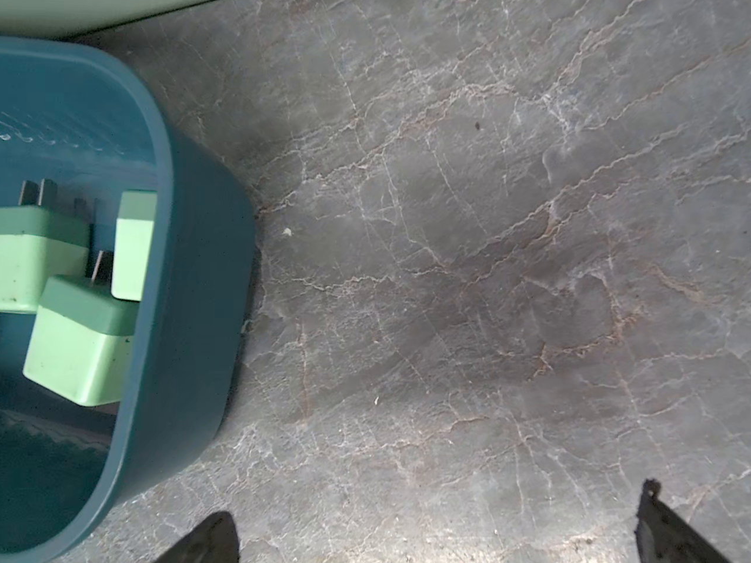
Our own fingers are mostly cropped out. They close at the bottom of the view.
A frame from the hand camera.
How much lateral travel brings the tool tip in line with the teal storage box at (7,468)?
Left by 19.4 cm
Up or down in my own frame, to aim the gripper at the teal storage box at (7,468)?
Down
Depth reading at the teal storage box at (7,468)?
17.9 cm
